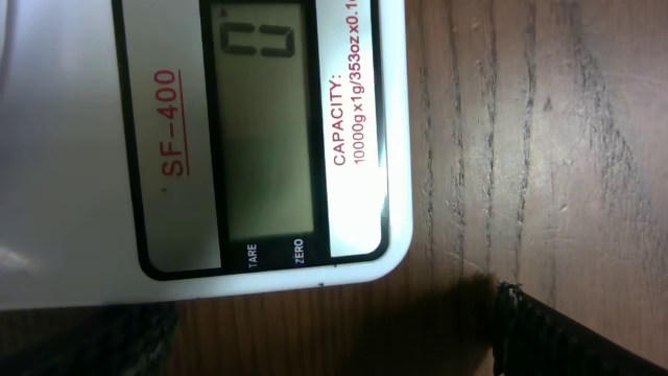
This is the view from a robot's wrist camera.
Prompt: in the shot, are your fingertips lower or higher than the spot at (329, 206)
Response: lower

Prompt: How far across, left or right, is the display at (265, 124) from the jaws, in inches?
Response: 0.6 in left

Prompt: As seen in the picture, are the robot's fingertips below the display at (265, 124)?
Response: yes

